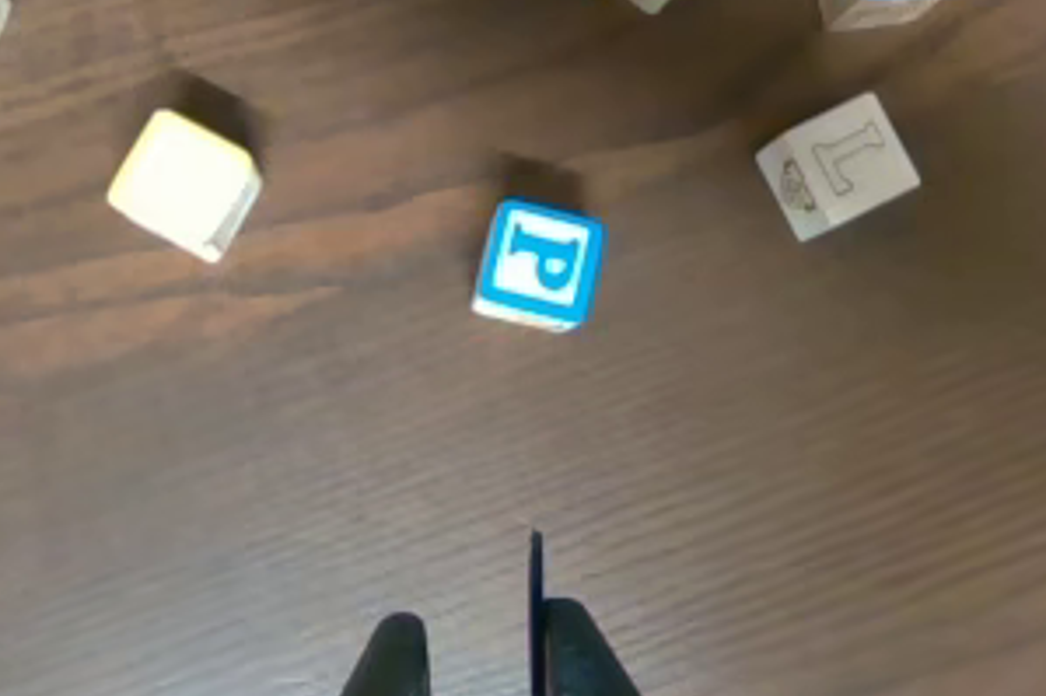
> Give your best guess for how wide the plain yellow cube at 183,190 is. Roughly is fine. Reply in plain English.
About 3 centimetres across.
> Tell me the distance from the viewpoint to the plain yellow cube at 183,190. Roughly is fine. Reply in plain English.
About 31 centimetres.
